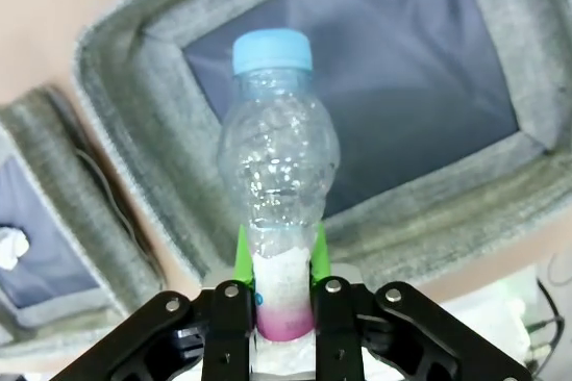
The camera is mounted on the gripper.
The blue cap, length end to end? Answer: 0.027 m
